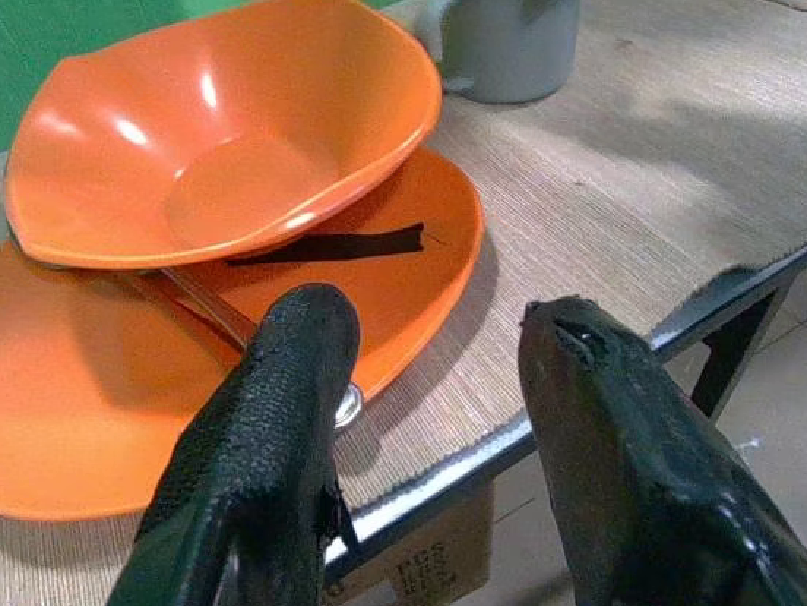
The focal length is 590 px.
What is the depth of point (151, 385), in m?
0.223
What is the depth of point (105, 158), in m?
0.285
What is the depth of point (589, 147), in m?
0.298
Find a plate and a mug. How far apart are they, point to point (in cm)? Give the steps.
Plate: pixel (199, 139), depth ~ 31.7 cm
Mug: pixel (499, 37), depth ~ 30.9 cm
Gap across the image ~ 16.8 cm
Depth gap = 31.7 - 30.9 = 0.8 cm
Straight-line distance = sqrt(gap across the image**2 + depth gap**2) = sqrt(16.8**2 + 0.8**2) = 16.8 cm
